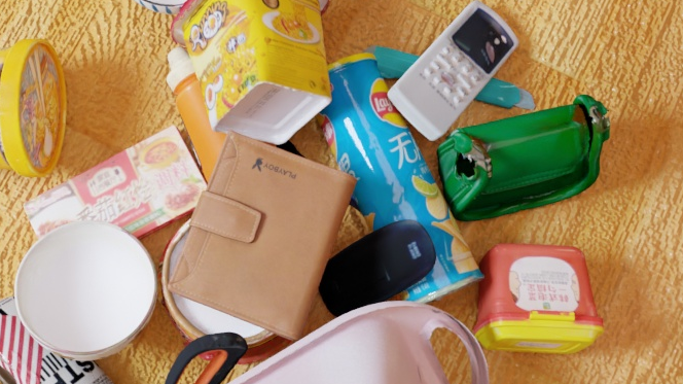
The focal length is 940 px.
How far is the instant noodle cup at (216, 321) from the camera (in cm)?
77.1
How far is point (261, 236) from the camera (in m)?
0.694
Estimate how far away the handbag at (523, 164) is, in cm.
77.7
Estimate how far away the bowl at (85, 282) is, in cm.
77.1
